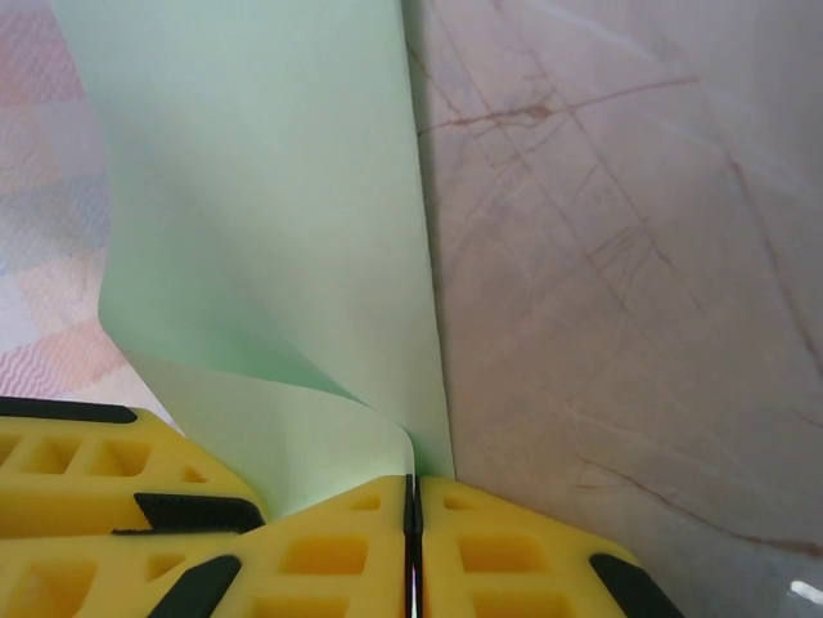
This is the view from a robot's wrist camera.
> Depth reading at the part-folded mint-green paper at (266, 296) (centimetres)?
Roughly 9.6 cm.
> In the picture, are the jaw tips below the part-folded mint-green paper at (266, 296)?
Yes.
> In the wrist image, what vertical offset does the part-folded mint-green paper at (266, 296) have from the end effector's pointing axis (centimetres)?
3.3 cm up.
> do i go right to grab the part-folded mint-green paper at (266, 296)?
No.
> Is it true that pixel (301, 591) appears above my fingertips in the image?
No.
